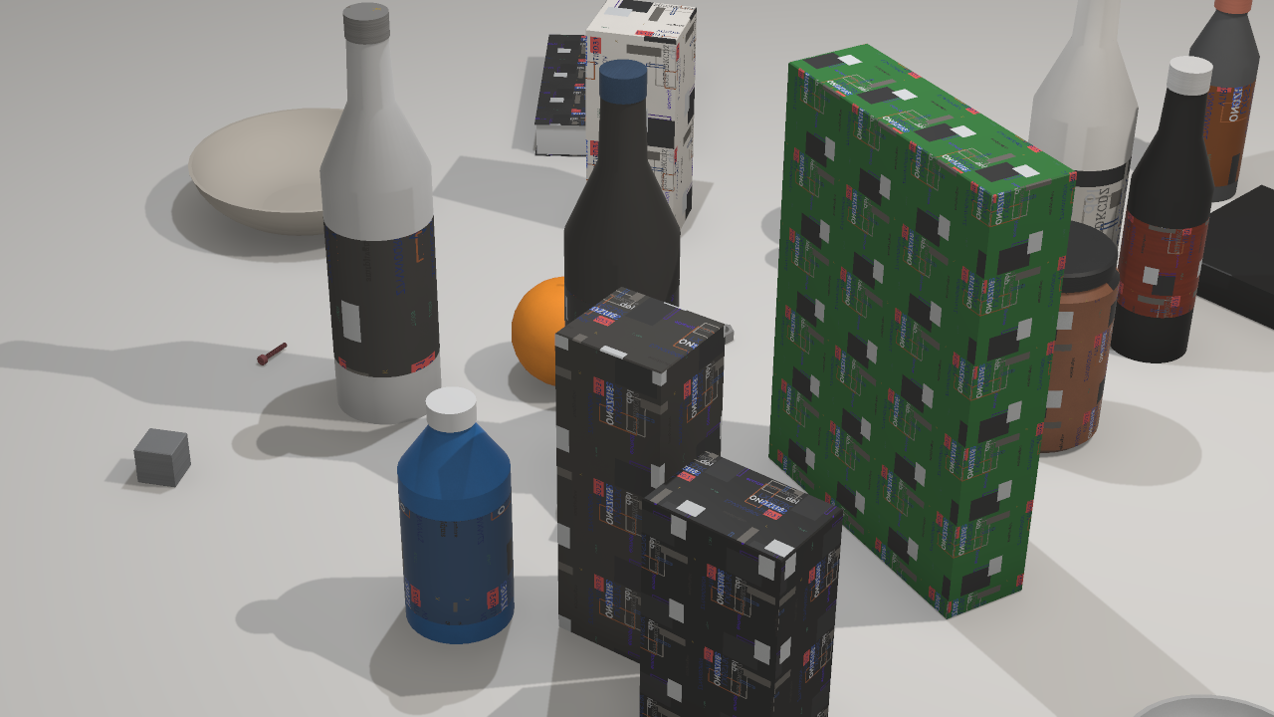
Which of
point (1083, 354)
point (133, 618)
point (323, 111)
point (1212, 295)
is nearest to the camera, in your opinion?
point (133, 618)

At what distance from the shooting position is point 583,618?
4.346 ft

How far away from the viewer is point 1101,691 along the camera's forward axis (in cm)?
129.6

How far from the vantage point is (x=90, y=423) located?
60.28 inches

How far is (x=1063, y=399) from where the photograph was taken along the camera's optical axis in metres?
1.48

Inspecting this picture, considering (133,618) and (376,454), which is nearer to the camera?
(133,618)

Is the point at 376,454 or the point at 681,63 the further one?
the point at 681,63

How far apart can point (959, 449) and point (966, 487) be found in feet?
0.09

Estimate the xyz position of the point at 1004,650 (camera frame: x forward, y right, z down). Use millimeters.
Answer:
(1327, 228, 181)

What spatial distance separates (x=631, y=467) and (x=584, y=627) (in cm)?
13.9

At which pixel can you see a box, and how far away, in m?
(916,321), 1.292 m

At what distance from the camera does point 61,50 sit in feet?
6.82

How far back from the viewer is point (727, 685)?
1.20 metres

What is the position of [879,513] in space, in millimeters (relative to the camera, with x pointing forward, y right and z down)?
(1389, 157, 100)

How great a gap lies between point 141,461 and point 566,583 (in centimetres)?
33.3

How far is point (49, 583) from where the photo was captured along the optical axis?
137.6cm

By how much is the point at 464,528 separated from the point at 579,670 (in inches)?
4.54

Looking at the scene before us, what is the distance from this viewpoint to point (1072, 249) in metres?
1.46
